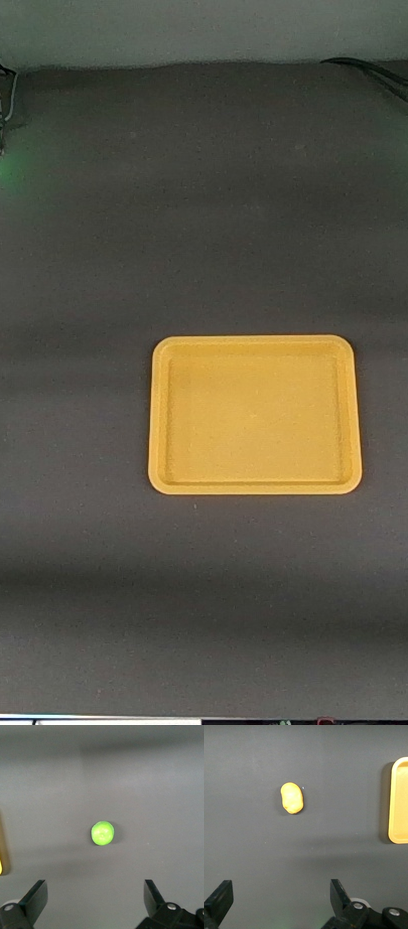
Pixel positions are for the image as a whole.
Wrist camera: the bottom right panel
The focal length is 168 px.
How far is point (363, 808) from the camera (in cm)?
54.2
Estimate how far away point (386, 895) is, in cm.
59.6
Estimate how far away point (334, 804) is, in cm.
54.1
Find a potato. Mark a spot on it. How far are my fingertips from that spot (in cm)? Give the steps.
Where the fingertips would meet: pixel (282, 890), depth ≈ 16.4 cm
Potato: pixel (292, 798), depth ≈ 49.9 cm
Ahead = object depth − fingertip depth = 49.9 − 16.4 = 33.5 cm
Right of the fingertips ≈ 1.0 cm
Down from the fingertips ≈ -14.8 cm
Straight-line distance = √(ahead² + right² + down²) = √(33.5² + 1.0² + (-14.8)²) = 36.6 cm
